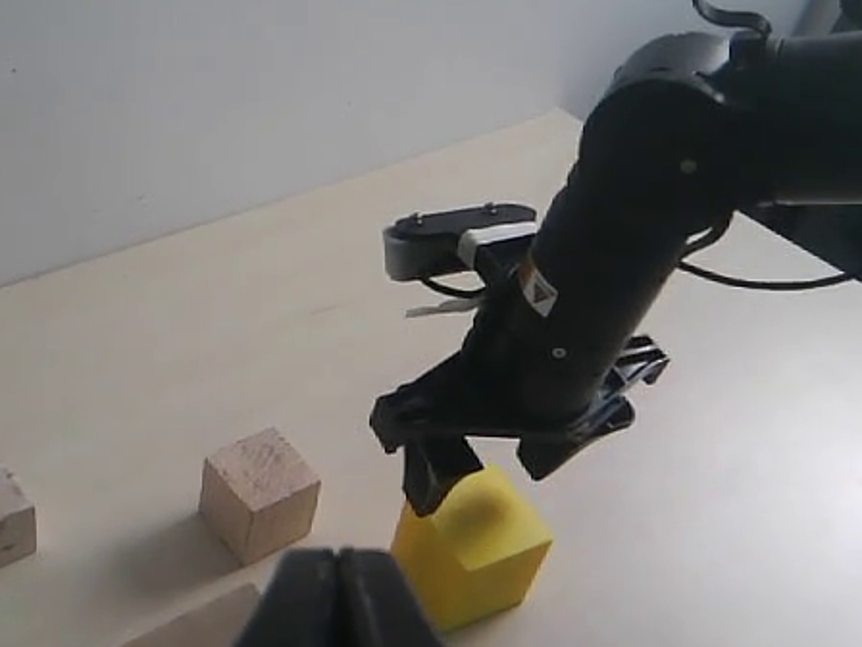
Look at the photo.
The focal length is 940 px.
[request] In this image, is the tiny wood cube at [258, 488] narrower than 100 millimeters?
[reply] yes
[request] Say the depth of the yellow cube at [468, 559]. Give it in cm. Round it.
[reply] Looks like 51 centimeters.
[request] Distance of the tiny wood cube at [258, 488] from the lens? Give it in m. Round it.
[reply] The tiny wood cube at [258, 488] sits about 0.53 meters away.
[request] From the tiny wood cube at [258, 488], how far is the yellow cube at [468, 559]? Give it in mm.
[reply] Roughly 122 millimeters.
